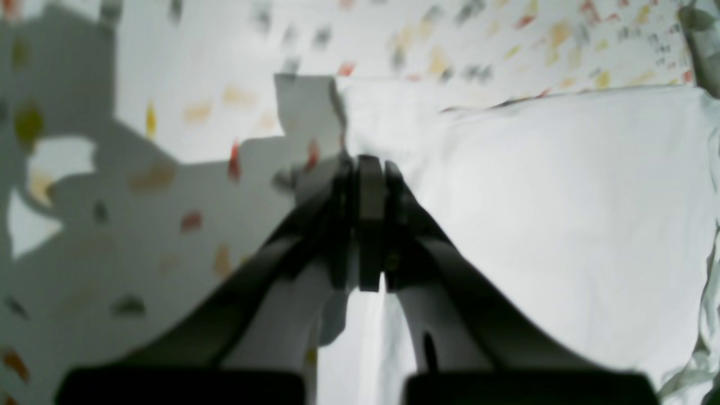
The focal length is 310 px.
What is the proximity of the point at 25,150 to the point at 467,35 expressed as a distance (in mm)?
208

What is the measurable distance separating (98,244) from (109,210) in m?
0.01

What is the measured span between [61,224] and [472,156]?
0.19 metres

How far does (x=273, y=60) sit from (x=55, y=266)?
11.3 cm

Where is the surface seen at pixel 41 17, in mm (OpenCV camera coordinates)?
(-113, -66, 103)

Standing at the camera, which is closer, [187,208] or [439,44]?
[187,208]

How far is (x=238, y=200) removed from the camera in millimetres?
129

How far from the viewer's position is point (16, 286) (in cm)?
10.1

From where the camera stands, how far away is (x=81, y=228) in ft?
0.36

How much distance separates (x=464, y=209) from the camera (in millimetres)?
177

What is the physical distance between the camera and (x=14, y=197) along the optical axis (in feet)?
0.33

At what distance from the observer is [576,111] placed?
0.695 ft

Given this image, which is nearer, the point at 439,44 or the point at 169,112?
the point at 169,112

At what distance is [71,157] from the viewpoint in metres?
0.11

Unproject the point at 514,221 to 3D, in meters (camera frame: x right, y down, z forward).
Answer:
(0.094, 0.010, 0.192)

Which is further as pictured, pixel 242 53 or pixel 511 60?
pixel 511 60

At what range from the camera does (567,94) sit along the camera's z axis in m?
0.21

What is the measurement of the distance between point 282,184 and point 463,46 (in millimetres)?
131

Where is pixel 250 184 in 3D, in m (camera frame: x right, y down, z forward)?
(-0.049, -0.009, 0.131)

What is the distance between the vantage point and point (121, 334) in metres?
0.11
